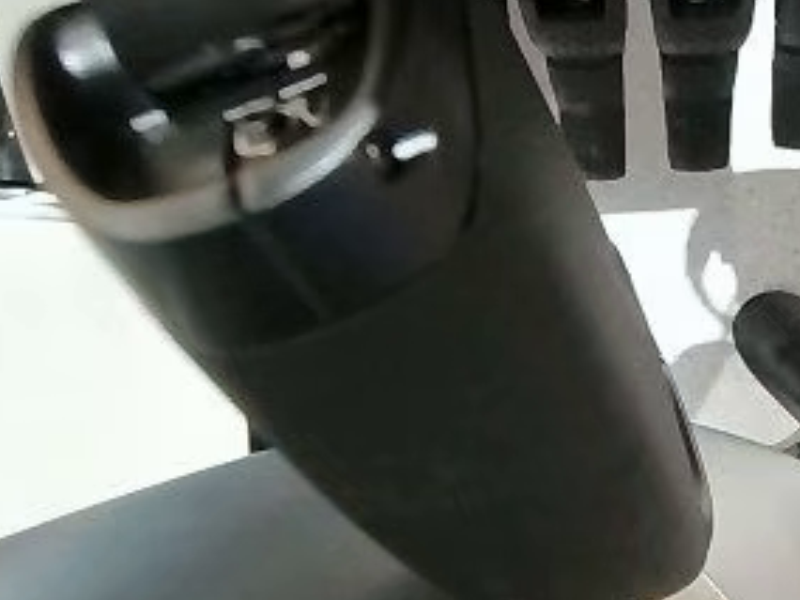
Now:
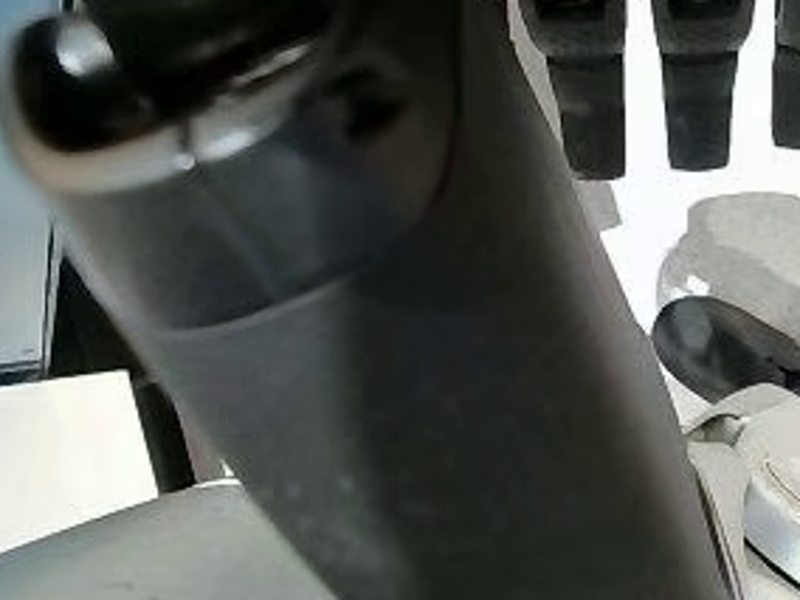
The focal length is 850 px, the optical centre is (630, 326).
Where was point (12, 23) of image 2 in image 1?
out of view
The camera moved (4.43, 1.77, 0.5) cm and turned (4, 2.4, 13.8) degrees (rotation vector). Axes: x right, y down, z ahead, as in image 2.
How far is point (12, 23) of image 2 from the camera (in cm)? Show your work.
Same point in image 1: out of view, so can't triangulate
Estimated depth ≈ 16.6 cm
